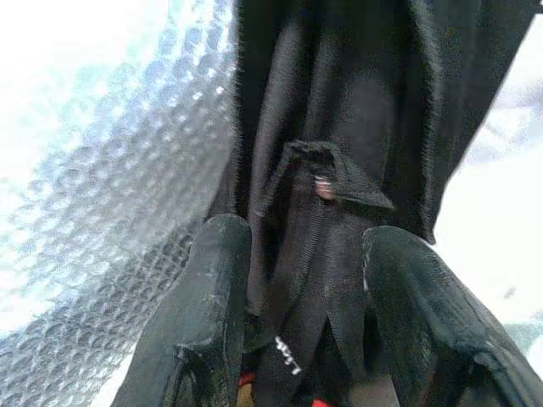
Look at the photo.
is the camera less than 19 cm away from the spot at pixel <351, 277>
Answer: yep
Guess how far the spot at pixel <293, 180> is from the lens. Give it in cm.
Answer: 11.8 cm
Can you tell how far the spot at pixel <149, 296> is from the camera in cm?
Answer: 18.2 cm
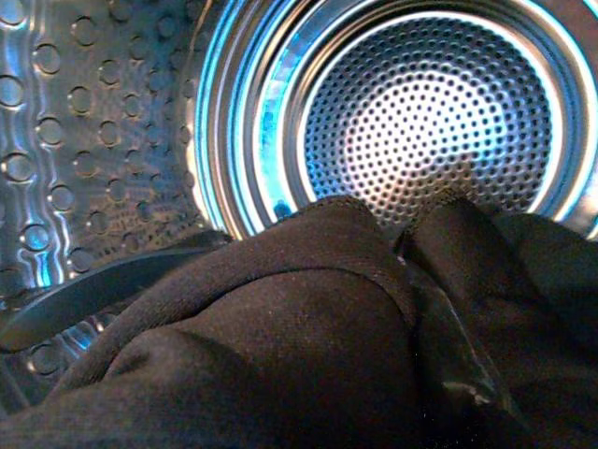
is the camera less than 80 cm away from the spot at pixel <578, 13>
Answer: yep
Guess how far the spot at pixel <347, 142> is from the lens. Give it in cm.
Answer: 52.0 cm
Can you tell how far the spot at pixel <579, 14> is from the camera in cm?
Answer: 37.1 cm
